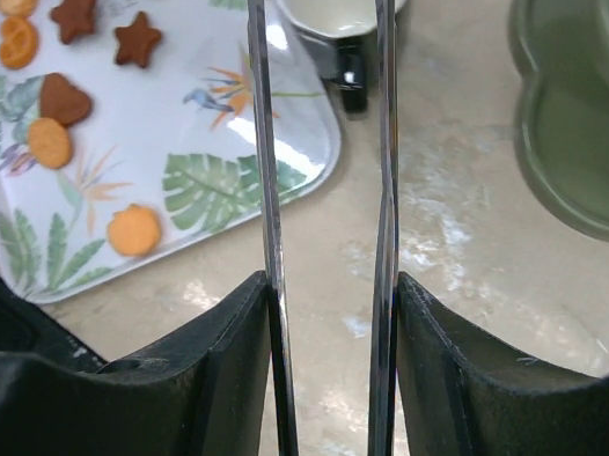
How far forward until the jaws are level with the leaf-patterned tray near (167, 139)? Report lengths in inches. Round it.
9 inches
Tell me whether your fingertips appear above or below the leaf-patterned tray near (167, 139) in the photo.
below
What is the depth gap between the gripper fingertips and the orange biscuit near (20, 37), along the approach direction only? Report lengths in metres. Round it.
0.31 metres
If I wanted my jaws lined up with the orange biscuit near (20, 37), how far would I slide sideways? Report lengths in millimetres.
left 284 millimetres
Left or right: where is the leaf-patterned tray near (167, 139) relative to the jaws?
left
